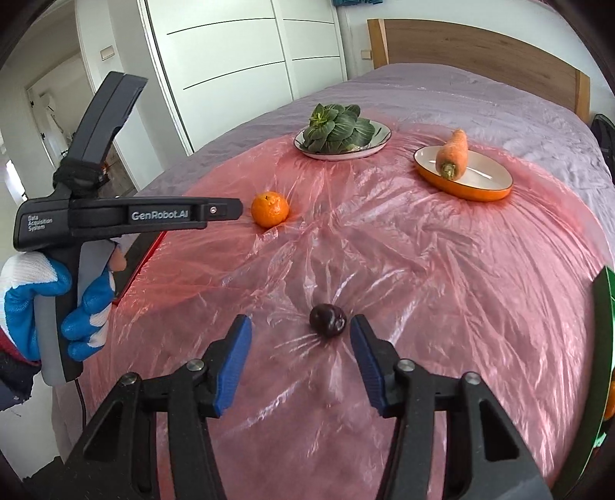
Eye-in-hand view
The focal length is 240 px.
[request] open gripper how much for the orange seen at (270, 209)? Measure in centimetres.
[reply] 4.5cm
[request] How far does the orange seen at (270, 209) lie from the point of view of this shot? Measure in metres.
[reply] 0.268m
